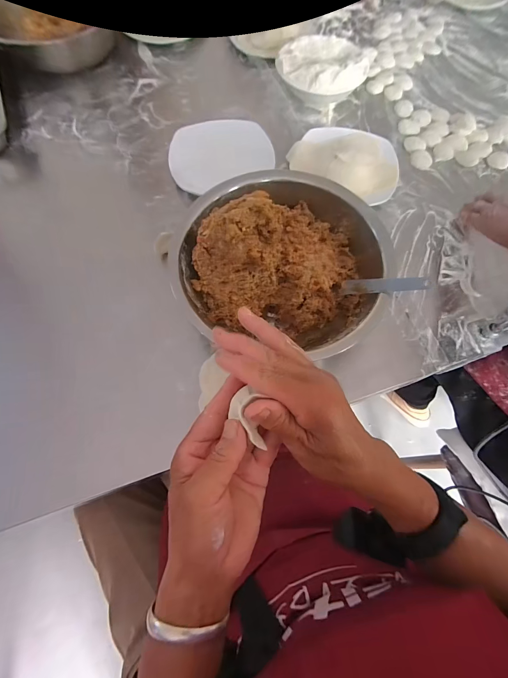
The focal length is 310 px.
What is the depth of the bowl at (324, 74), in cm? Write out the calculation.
Edge pixels: (274, 62), (372, 61)
Physical span: about 19.4 cm
Apparent span = sqrt((372 - 274)^2 + (62 - 61)^2) = 98 px
Distance from the camera = focal length * physical span / apparent span = 310 * 19.4 / 98 = 61.4 cm
